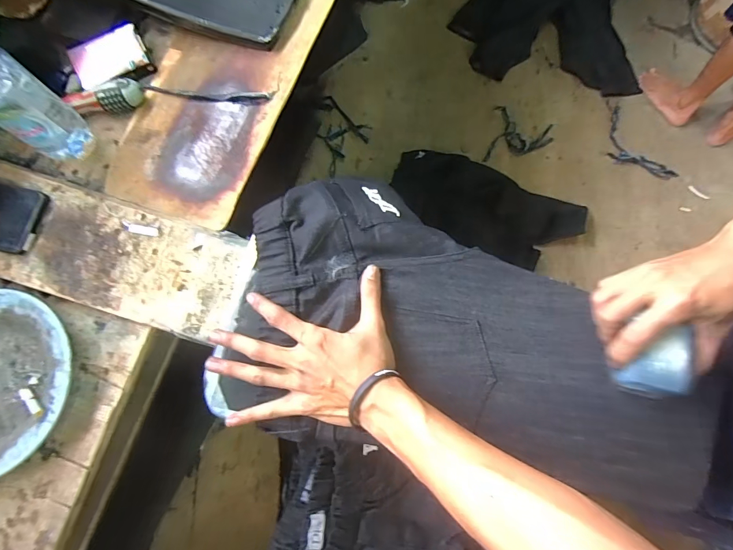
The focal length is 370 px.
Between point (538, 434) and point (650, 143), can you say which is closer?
point (538, 434)

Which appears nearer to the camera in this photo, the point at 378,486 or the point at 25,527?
the point at 25,527

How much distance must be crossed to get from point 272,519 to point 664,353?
1.13m

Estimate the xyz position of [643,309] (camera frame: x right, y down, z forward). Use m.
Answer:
(0.252, 0.032, 0.341)

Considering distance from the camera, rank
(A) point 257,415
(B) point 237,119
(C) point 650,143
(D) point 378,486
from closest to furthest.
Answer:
(A) point 257,415, (B) point 237,119, (D) point 378,486, (C) point 650,143

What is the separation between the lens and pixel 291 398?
1.209 ft

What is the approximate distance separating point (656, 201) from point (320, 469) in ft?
4.60

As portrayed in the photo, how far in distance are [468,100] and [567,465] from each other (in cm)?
132.3

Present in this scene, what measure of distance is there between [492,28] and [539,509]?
1656 millimetres

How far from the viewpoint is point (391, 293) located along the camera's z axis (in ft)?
1.34

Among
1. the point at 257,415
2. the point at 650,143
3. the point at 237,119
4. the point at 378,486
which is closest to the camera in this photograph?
the point at 257,415

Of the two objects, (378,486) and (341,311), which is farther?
(378,486)

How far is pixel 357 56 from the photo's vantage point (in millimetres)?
1404

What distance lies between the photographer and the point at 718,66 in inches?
46.54

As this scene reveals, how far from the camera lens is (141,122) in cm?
48.7

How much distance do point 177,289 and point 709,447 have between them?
0.57 m

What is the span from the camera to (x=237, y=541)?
41.79 inches

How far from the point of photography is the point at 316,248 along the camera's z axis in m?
0.41

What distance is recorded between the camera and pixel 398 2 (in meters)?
1.45

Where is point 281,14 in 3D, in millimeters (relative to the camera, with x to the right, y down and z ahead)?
(-115, -351, 504)

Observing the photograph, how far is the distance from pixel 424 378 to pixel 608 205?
4.015ft

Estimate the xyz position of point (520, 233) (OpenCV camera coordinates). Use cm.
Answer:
(51.7, -13.8, 125.4)

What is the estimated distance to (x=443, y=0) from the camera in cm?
145.7
